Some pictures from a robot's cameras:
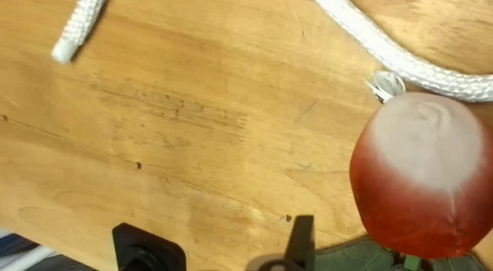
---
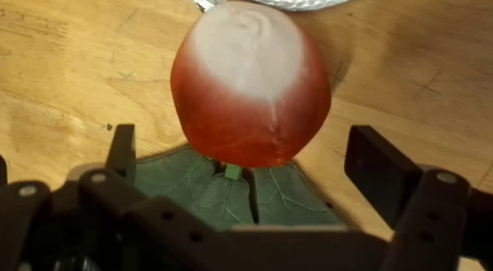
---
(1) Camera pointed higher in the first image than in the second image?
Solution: yes
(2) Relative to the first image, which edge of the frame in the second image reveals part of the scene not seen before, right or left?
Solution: right
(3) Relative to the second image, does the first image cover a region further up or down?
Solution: up
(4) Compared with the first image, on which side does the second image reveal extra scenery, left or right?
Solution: right
